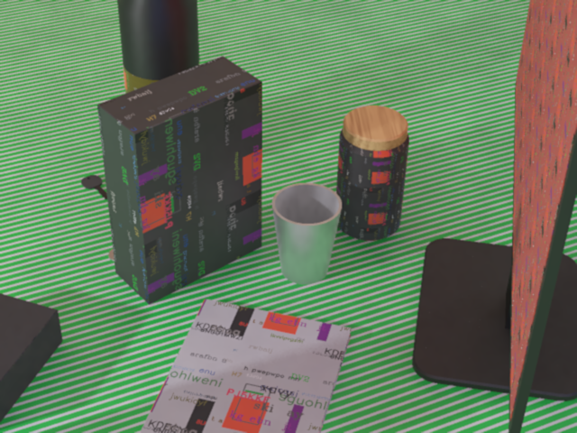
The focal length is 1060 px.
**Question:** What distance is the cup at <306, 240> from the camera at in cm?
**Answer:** 110.1 cm

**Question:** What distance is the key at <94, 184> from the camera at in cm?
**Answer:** 128.1 cm

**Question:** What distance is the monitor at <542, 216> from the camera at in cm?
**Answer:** 78.6 cm

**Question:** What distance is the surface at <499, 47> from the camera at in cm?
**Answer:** 157.0 cm

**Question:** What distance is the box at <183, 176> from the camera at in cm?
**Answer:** 105.6 cm

